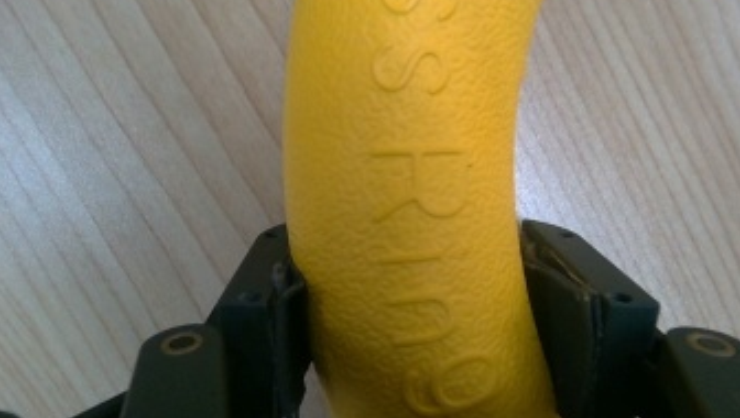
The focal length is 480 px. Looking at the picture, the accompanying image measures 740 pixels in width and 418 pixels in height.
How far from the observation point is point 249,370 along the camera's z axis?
0.068 m

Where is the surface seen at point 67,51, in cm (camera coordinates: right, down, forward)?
(-6.8, -3.5, 10.9)

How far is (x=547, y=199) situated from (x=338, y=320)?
0.064m

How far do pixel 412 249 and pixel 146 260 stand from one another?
0.076m

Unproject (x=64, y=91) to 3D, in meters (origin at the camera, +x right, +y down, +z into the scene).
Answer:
(-0.069, -0.026, 0.109)

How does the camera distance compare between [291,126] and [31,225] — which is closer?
[291,126]

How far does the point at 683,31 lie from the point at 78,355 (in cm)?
15.6

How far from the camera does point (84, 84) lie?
0.109m

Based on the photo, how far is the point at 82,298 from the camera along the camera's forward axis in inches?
4.33

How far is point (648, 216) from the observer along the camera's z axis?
0.107 metres

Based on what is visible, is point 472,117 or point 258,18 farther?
point 258,18

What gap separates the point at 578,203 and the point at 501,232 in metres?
0.054

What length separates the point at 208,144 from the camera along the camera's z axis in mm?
109

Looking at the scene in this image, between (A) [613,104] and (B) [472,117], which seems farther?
(A) [613,104]

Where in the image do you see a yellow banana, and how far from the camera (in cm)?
(415, 133), 5.9 cm

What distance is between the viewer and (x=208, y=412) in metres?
0.053

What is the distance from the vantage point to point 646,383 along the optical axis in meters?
0.067

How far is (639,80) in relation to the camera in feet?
0.350
